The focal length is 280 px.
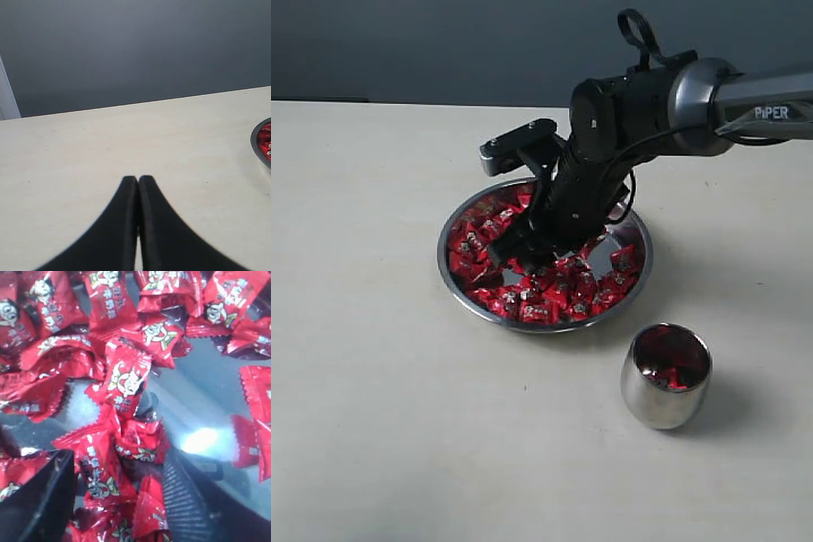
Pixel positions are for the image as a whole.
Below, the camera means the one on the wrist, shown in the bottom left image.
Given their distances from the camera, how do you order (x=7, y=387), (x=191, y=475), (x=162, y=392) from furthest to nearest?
(x=162, y=392)
(x=7, y=387)
(x=191, y=475)

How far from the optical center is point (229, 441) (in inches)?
5.88

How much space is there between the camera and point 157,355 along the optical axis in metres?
0.124

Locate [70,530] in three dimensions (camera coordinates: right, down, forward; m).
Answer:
(-0.032, 0.060, 0.137)

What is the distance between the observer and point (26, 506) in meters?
0.073

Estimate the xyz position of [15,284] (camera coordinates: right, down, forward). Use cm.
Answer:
(-5.2, -5.3, 11.8)

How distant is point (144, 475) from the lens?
0.468 feet

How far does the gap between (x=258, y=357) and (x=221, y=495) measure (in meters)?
0.087

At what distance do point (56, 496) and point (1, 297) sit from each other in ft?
0.287

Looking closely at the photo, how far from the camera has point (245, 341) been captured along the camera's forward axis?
13.1 centimetres

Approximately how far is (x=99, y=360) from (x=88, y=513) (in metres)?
0.076

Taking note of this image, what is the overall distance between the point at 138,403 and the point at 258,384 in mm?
61

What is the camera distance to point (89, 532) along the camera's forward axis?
0.133 meters

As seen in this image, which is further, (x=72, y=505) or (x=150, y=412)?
(x=150, y=412)

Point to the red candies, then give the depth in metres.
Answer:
(125,381), 0.127 metres

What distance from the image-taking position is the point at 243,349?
0.450 feet

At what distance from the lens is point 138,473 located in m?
0.143

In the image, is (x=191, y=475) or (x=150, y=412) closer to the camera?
(x=191, y=475)
